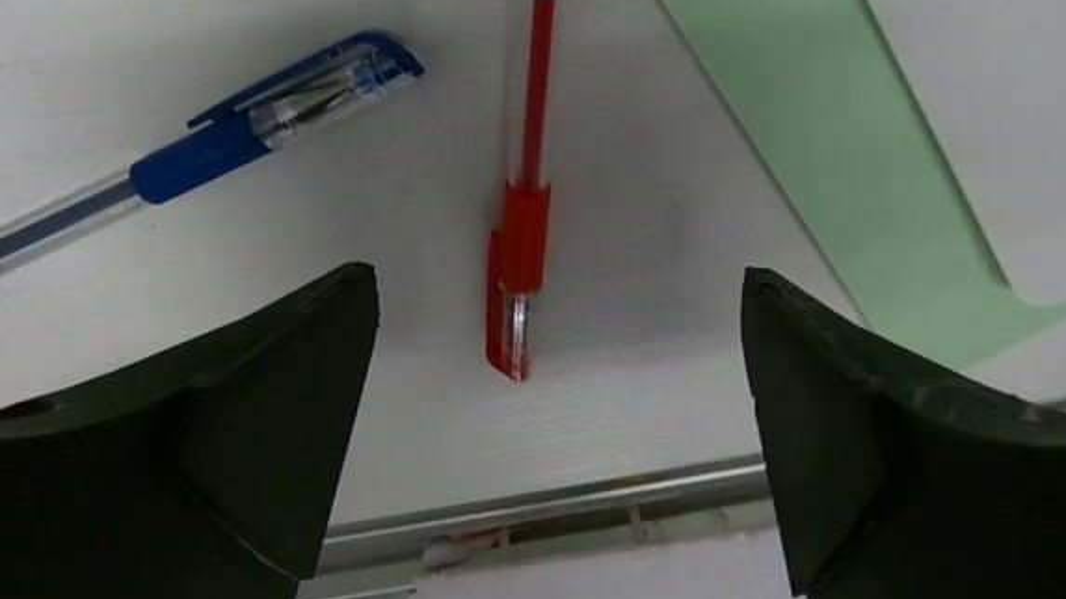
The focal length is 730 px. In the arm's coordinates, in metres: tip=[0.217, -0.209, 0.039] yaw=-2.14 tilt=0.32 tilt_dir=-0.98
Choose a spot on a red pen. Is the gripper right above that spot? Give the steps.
Red pen: at (531, 119)
Spot straight below the gripper: (545, 220)
Gap right in the picture ≈ -0.002 m
Gap up in the picture ≈ 0.026 m
Picture right, in the arm's axes = (cos(yaw), sin(yaw)) = (cos(-2.14), sin(-2.14)) = (-0.539, -0.842)
Picture up, in the arm's axes = (-sin(yaw), cos(yaw)) = (0.842, -0.539)
Move = gap right * picture right + gap up * picture up = -0.002 * (-0.539, -0.842) + 0.026 * (0.842, -0.539) = (0.023, -0.012) m
New position = tip + move = (0.217, -0.209) + (0.023, -0.012) = (0.240, -0.221) m
Distance to move = sqrt(0.023^2 + (-0.012)^2) = 0.026 m
Lined up (within 0.02 m)? 0.026 >= 0.02, so no
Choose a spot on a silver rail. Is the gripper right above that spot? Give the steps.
Silver rail: at (612, 501)
Spot straight below the gripper: (545, 220)
Gap right in the picture ≈ 0.021 m
Gap up in the picture ≈ -0.137 m
Picture right, in the arm's axes = (cos(yaw), sin(yaw)) = (cos(-2.14), sin(-2.14)) = (-0.539, -0.842)
Picture up, in the arm's axes = (-sin(yaw), cos(yaw)) = (0.842, -0.539)
Move = gap right * picture right + gap up * picture up = 0.021 * (-0.539, -0.842) + (-0.137) * (0.842, -0.539) = (-0.127, 0.056) m
New position = tip + move = (0.217, -0.209) + (-0.127, 0.056) = (0.090, -0.153) m
Distance to move = sqrt((-0.127)^2 + 0.056^2) = 0.139 m
Lined up (within 0.02 m)? 0.139 >= 0.02, so no
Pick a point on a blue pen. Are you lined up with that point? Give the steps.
Blue pen: at (224, 138)
Spot straight below the gripper: (545, 220)
Gap right in the picture ≈ -0.065 m
Gap up in the picture ≈ 0.026 m
Picture right, in the arm's axes = (cos(yaw), sin(yaw)) = (cos(-2.14), sin(-2.14)) = (-0.539, -0.842)
Picture up, in the arm's axes = (-sin(yaw), cos(yaw)) = (0.842, -0.539)
Move = gap right * picture right + gap up * picture up = -0.065 * (-0.539, -0.842) + 0.026 * (0.842, -0.539) = (0.057, 0.041) m
New position = tip + move = (0.217, -0.209) + (0.057, 0.041) = (0.274, -0.168) m
Distance to move = sqrt(0.057^2 + 0.041^2) = 0.070 m
Lined up (within 0.02 m)? 0.070 >= 0.02, so no
